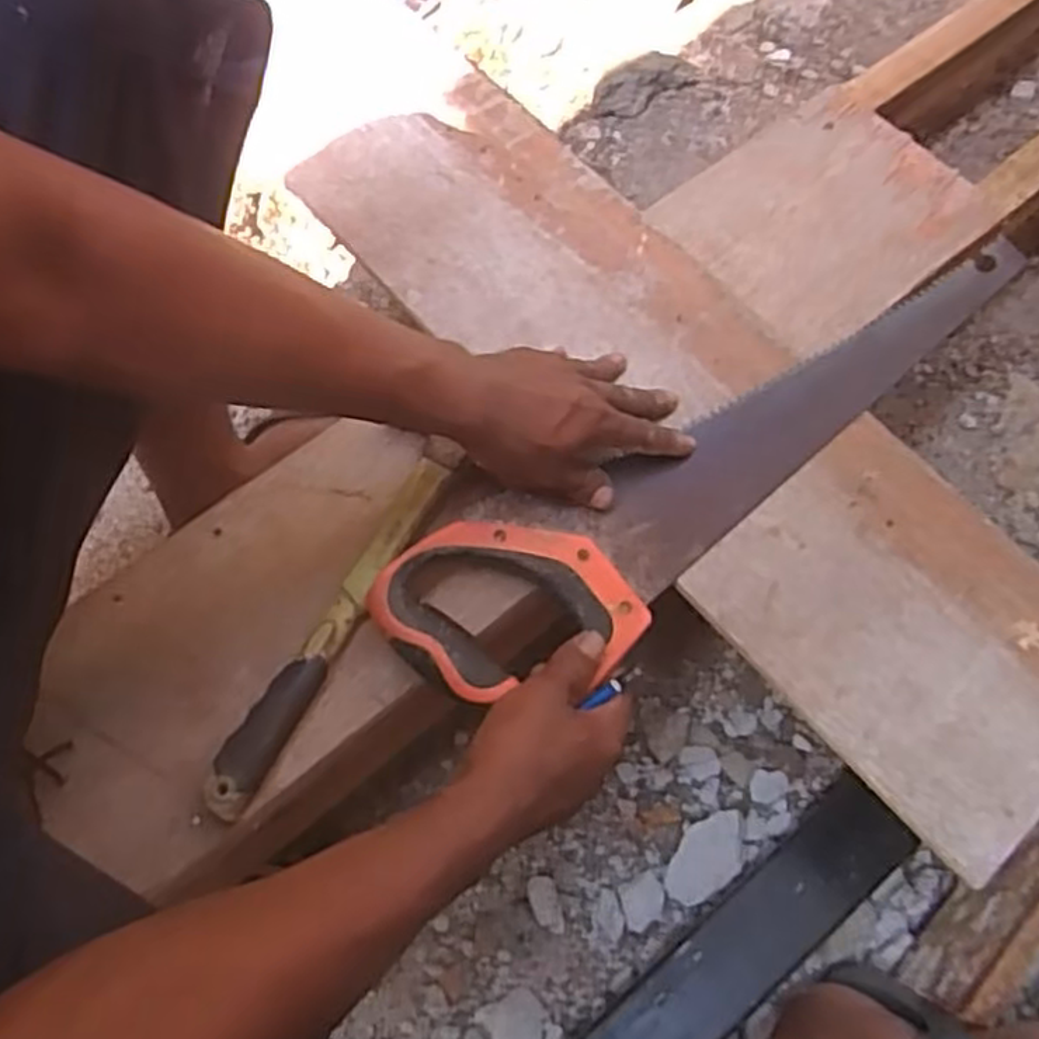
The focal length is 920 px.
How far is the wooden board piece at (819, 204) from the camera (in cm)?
69.8
